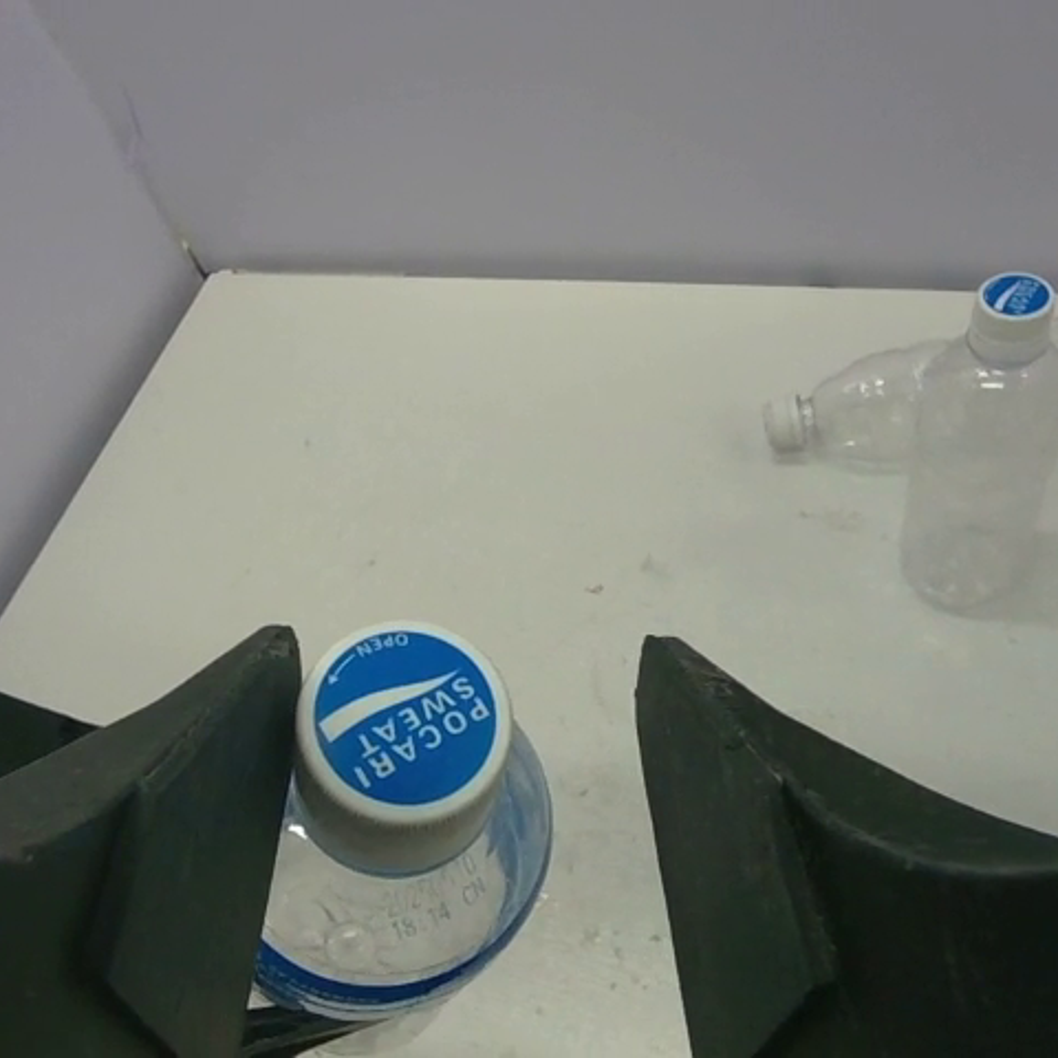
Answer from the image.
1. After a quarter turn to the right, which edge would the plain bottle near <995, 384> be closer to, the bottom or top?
Bottom
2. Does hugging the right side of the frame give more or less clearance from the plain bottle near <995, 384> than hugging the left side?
Less
